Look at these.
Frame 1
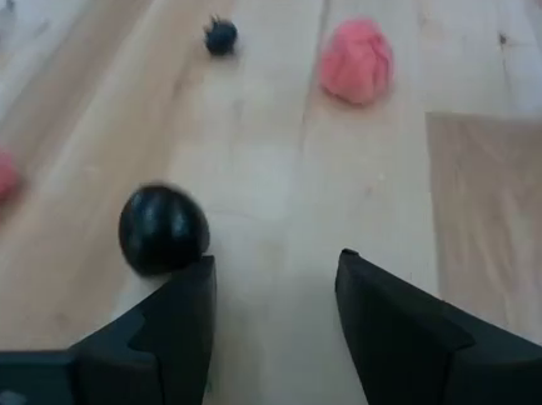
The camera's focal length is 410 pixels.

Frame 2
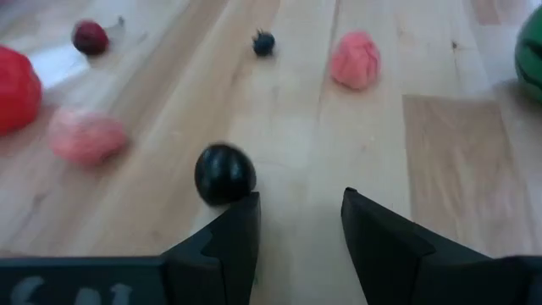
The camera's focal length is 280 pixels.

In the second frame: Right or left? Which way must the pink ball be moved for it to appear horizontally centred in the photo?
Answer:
left
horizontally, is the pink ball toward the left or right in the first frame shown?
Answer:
right
